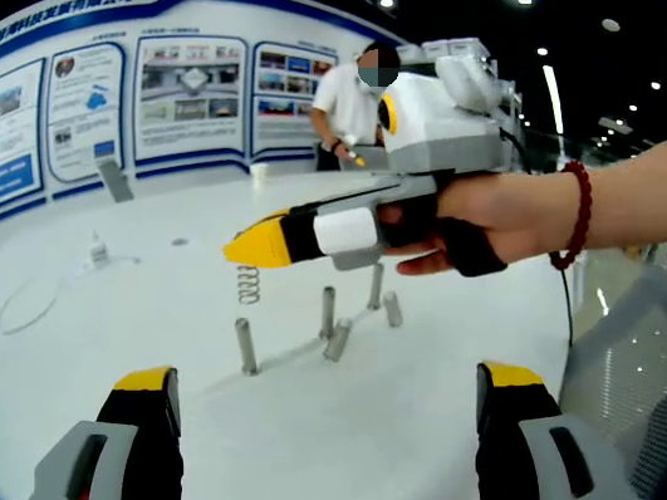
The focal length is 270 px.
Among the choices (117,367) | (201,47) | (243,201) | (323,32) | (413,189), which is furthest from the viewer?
(323,32)

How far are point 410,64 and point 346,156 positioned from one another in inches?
62.53

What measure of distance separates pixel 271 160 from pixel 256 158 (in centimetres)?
15.8

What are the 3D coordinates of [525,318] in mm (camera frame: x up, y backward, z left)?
(-95, -288, -265)

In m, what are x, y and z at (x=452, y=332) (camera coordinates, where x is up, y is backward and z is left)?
(-0.095, -0.275, -0.138)

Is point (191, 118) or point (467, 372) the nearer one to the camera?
point (467, 372)

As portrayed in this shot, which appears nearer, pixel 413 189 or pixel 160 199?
pixel 413 189

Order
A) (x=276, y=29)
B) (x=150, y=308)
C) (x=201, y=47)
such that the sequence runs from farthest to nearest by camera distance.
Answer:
1. (x=276, y=29)
2. (x=201, y=47)
3. (x=150, y=308)

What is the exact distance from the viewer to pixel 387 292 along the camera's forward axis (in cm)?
35.2

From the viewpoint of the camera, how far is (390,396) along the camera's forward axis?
19.9cm

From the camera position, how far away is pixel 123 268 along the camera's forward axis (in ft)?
1.162

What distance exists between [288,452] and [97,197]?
2250 mm

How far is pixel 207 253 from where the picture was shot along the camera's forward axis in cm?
43.1

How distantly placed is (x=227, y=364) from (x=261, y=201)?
2.005 ft

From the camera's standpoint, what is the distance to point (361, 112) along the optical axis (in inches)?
56.37

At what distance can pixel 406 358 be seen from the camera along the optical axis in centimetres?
24.0

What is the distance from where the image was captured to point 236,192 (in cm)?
87.2

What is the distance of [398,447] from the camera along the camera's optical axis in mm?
152

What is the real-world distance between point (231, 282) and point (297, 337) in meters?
0.144

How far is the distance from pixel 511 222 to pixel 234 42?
2484 millimetres

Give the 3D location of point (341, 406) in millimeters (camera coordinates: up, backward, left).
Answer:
(-127, -189, -7)

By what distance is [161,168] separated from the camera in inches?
67.71

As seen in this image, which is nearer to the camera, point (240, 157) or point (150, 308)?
point (150, 308)
